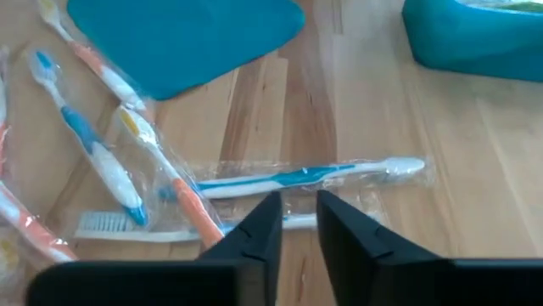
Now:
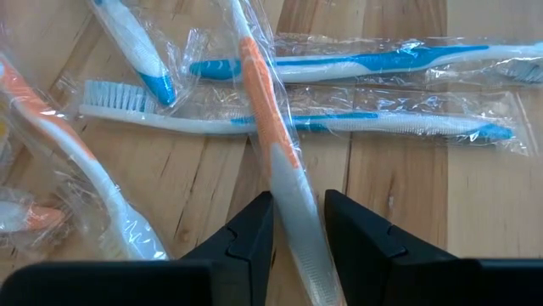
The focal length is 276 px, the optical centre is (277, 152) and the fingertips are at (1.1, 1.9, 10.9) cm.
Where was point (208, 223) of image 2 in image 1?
out of view
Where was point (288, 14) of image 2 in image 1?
[228, 142]
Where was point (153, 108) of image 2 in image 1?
[132, 227]
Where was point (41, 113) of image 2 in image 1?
[48, 244]
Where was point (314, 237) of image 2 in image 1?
out of view
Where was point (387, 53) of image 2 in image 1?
[293, 174]
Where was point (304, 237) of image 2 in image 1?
out of view
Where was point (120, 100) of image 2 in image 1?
[108, 225]
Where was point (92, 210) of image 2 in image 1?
out of view
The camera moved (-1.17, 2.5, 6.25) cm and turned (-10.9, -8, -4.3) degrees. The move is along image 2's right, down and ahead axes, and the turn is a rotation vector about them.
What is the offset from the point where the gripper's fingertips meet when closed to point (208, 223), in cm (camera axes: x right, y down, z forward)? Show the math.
In image 1: out of view, so can't triangulate
Depth ≈ 10.8 cm
Right of the camera = (x − centre x) × depth ÷ focal length = (208 − 277) × 10.8 ÷ 276 = -2.7 cm
Down from the camera = (y − centre y) × depth ÷ focal length = (223 − 152) × 10.8 ÷ 276 = 2.8 cm
From the fingertips = (right, down, depth) − fingertips = (-2.7, 2.8, 10.8) − (1.1, 1.9, 10.9) = (-3.8, 0.9, -0.1) cm
Between the fingers? maybe
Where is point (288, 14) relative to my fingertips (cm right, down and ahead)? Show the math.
In image 1: (228, 142)
Lens distortion: small
With the camera's turn undone = (228, 142) rotated by (10.9, 8, 4.3) degrees = (269, 87)
Shift in y = 87 − 14 = 73 px
Pixels from centre = 87 − 152 = -65 px
Depth = (focal length × move down − pixels from centre × move ahead) ÷ shift = (276 × 2.5 − (-65) × 6.25) ÷ 73 = (690 − (-406.25)) ÷ 73 = 1096.25 ÷ 73 = 15.0 cm
Right of the camera = (x − centre x) × depth ÷ focal length = (288 − 277) × 15.0 ÷ 276 = 0.6 cm
Down from the camera = (y − centre y) × depth ÷ focal length = (14 − 152) × 15.0 ÷ 276 = -7.5 cm
From the fingertips = (right, down, depth) − fingertips = (0.6, -7.5, 15.0) − (1.1, 1.9, 10.9) = (-0.5, -9.4, 4.1) cm
Between the fingers? no
